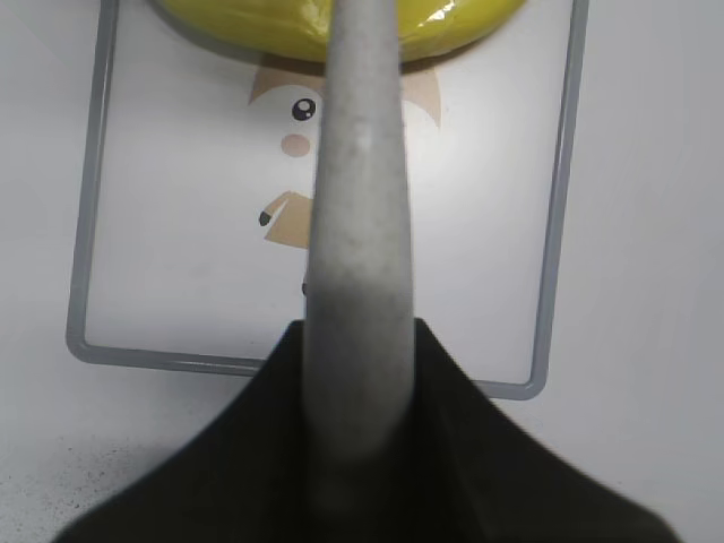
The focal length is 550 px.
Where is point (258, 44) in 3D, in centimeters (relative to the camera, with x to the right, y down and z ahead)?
(-4.5, -8.8, 23.7)

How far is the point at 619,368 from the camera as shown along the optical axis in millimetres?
267

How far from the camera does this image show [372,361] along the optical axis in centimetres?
8.8

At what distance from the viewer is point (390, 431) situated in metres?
0.09

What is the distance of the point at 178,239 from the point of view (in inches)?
9.99

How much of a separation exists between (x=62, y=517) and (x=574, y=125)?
300mm

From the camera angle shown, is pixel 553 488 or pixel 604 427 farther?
pixel 604 427

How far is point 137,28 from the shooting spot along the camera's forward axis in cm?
25.2

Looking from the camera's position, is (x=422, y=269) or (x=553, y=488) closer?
(x=553, y=488)

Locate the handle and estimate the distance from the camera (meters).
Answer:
(362, 227), 0.089 meters

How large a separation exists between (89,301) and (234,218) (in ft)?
0.24

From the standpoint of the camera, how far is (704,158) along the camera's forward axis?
264 millimetres

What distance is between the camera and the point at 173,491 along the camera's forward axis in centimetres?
6.3

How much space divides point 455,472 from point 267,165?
0.677 feet

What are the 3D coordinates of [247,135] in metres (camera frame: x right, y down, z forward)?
(-0.054, -0.053, 0.254)

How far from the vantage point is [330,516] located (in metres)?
0.09

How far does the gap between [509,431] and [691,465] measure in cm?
25.1

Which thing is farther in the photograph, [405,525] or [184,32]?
[184,32]
